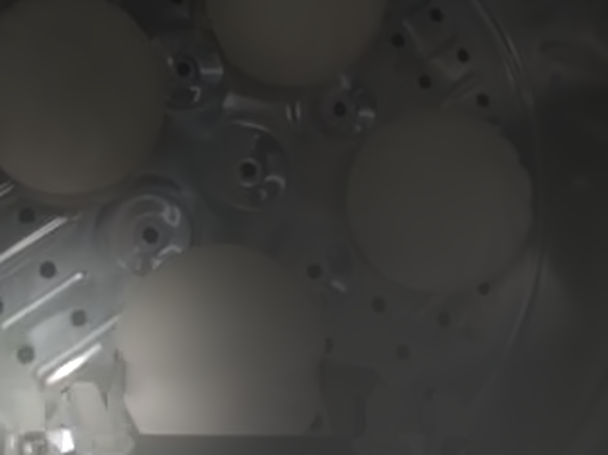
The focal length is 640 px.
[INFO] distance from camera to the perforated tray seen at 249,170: 27 cm
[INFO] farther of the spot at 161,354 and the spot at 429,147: The spot at 429,147
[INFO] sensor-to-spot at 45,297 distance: 24 cm
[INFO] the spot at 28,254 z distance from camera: 24 cm
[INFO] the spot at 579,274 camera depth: 26 cm
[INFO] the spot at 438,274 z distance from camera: 26 cm
